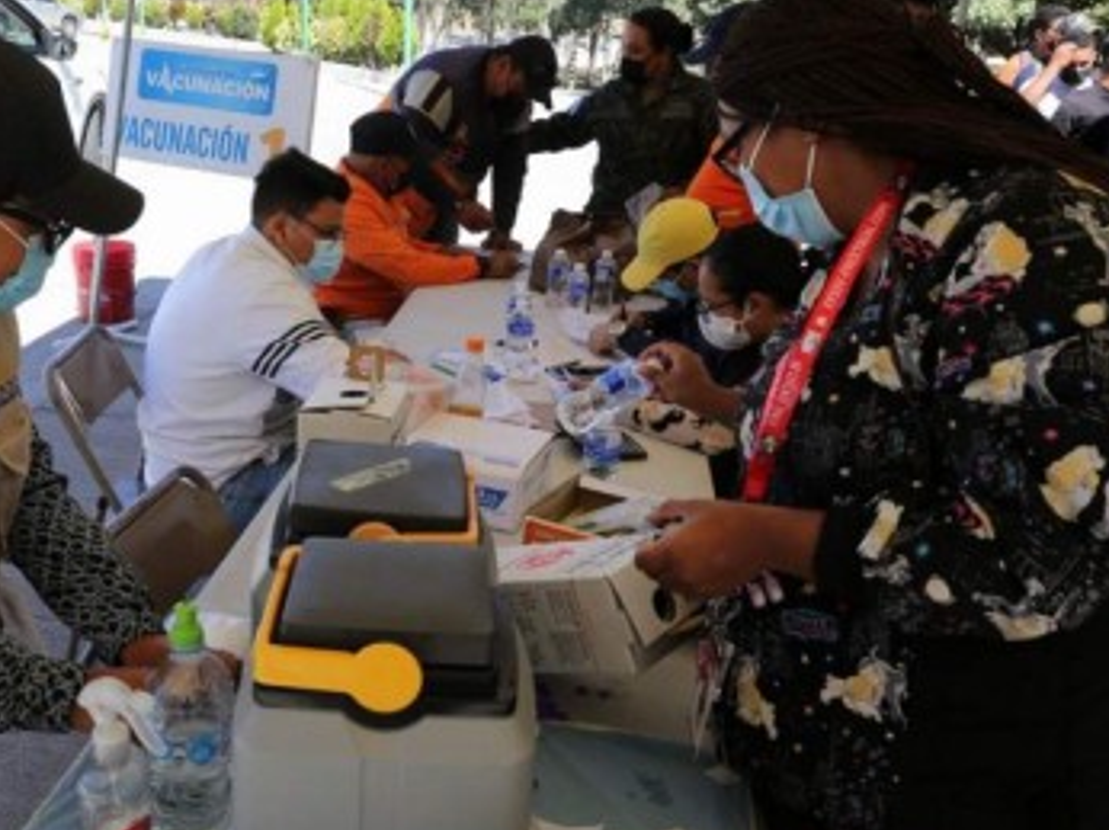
From the camera's viewpoint, the farther of the black trousers located at [992, 799] and the plastic storage box located at [376, 770] is the black trousers.
The estimated depth of the clear water bottle located at [190, 751] from the camera is 1.4 metres.
The real width of the cardboard box located at [588, 607] is roughly 0.2 metres.
